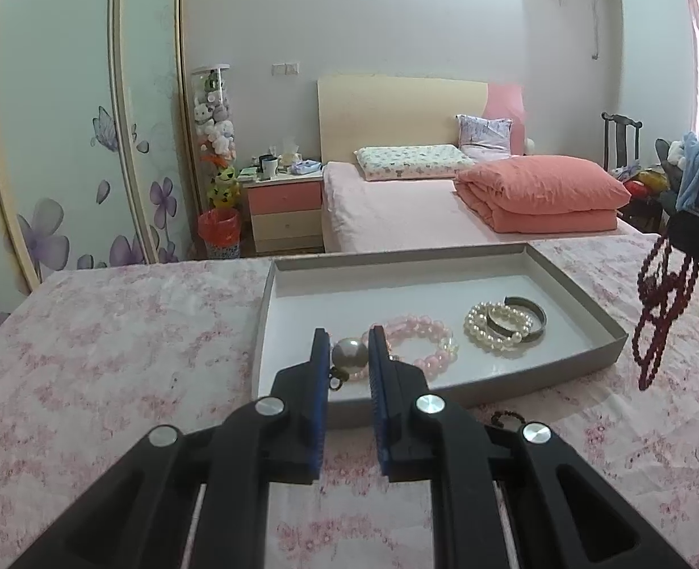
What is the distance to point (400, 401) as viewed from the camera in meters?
0.083

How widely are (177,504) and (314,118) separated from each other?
7.537ft

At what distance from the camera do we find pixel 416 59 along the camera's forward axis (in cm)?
192.6

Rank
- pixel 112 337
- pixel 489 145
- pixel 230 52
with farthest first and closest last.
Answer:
pixel 489 145
pixel 230 52
pixel 112 337

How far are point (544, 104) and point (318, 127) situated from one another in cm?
176.8

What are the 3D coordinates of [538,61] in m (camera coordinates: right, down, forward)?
(1.459, -1.659, 1.968)

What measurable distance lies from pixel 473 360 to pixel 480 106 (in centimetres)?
232.4

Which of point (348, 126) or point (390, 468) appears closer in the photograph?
point (390, 468)

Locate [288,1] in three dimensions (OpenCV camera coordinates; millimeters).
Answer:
(-391, -1757, 1636)

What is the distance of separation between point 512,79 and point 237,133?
6.584 ft

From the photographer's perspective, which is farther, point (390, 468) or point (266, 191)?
point (266, 191)

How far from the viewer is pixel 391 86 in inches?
77.03

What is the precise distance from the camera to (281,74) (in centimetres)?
188.3

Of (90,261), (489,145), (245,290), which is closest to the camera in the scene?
(245,290)

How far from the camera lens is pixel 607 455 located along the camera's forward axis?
0.602ft

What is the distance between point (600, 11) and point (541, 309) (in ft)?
11.120

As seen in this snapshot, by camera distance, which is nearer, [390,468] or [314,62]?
[390,468]

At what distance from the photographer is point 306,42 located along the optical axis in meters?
1.797

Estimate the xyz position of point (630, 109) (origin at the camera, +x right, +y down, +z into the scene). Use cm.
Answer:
(243.2, -142.3, 197.9)

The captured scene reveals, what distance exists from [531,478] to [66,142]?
135.5 cm

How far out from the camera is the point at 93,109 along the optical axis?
949 millimetres

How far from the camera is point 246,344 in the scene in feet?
1.048

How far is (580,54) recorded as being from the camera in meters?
1.936
